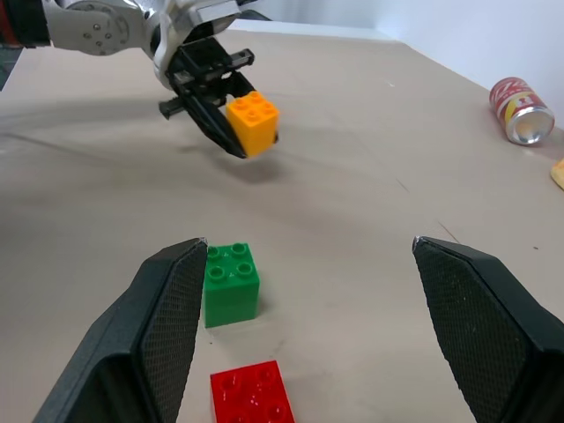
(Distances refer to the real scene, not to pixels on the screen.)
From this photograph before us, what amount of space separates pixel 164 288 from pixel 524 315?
2.73 inches

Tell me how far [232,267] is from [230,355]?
0.052 metres

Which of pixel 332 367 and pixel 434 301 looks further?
pixel 332 367

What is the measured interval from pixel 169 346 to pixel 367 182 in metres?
0.319

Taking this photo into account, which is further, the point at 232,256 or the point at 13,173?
the point at 13,173

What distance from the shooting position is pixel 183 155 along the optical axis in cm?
35.6

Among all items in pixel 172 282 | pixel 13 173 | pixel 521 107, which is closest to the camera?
pixel 172 282

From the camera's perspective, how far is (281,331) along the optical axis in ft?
0.729

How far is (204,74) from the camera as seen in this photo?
1.001ft

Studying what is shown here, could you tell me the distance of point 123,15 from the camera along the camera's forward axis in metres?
0.310

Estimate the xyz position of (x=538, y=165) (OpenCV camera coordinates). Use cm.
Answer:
(34.6, -6.2, 45.6)

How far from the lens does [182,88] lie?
308 mm

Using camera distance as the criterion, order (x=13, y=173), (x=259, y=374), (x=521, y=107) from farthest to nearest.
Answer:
(x=521, y=107) > (x=13, y=173) > (x=259, y=374)

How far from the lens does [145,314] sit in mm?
65

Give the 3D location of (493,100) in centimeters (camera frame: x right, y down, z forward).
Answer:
(34.8, -17.9, 55.5)

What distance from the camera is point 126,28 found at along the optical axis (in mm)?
319

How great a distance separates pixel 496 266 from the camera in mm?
76

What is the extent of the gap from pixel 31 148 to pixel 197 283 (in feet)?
1.080

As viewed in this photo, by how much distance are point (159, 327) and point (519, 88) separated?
2.042 feet

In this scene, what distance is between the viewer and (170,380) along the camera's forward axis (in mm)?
71

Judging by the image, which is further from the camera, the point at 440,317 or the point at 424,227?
the point at 424,227

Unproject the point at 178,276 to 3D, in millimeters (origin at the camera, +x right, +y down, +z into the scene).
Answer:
(-22, 15, 78)

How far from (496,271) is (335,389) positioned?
0.151 meters
